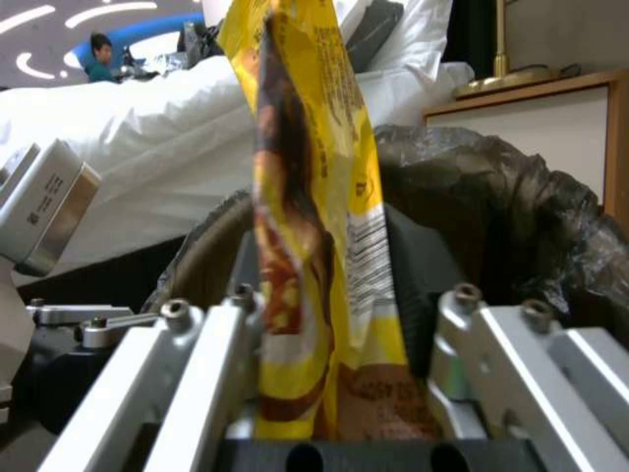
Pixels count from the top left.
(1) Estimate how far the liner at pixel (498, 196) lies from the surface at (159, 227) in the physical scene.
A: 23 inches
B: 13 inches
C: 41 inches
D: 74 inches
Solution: A: 23 inches
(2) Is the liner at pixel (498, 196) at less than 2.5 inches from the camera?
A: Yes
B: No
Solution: B: No
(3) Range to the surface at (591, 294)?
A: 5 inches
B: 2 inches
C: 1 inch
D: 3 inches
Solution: A: 5 inches
